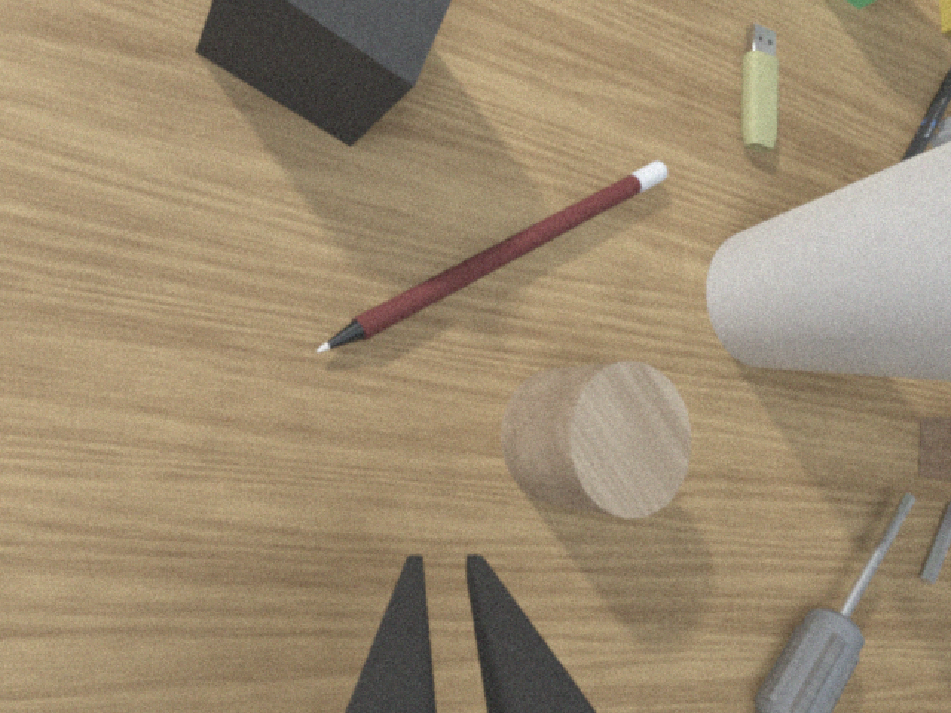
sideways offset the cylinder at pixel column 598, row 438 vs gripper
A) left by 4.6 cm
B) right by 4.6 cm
B
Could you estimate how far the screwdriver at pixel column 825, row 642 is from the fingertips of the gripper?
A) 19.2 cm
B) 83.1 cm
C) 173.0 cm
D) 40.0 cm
A
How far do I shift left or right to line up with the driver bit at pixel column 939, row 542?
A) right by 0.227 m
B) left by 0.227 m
A
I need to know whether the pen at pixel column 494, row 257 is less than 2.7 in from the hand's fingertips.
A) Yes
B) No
B
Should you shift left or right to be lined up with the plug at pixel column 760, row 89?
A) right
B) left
A
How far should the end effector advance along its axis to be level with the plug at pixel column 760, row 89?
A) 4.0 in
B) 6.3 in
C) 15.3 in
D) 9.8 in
B
